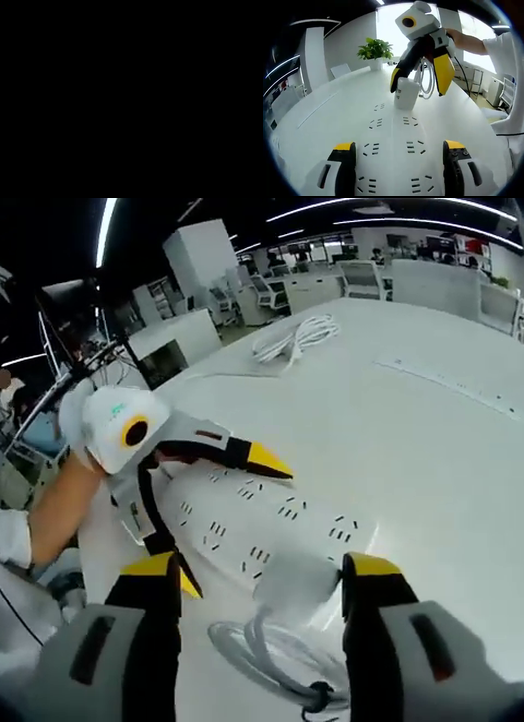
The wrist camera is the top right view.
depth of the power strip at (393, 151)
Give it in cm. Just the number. 8.4
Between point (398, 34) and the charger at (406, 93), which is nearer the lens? charger at (406, 93)
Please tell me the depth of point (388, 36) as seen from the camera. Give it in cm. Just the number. 180.2
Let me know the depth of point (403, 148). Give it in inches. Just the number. 3.5
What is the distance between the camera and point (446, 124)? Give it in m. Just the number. 0.147
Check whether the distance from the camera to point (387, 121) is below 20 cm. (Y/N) Y
